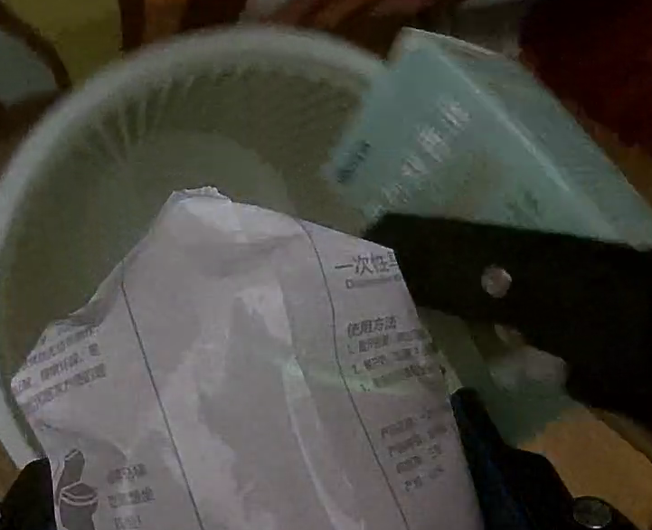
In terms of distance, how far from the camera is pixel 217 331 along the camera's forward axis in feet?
0.263

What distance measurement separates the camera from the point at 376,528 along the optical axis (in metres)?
0.076

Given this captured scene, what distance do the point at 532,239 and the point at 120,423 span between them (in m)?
0.074

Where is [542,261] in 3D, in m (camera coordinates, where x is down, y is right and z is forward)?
(-0.001, 0.037, 0.091)

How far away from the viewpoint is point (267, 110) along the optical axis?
29.8 cm

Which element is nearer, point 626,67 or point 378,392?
point 378,392

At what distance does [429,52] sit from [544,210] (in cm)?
4.3

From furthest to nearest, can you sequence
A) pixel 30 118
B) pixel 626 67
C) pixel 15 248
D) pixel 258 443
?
pixel 30 118, pixel 626 67, pixel 15 248, pixel 258 443

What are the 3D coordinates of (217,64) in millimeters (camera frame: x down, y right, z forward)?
(-75, -40, 196)

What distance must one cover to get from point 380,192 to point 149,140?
0.184 metres

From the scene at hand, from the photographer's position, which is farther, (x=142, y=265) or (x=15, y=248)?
(x=15, y=248)

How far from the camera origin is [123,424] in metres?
0.072

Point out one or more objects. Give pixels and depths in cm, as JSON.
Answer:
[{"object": "white packet", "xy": [259, 499], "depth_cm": 7.2}]

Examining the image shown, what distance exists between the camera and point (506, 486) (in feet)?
0.274

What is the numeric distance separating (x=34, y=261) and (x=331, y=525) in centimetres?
17.4

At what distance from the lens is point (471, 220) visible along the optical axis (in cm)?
11.7

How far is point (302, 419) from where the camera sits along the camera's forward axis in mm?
79

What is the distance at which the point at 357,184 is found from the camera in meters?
0.144
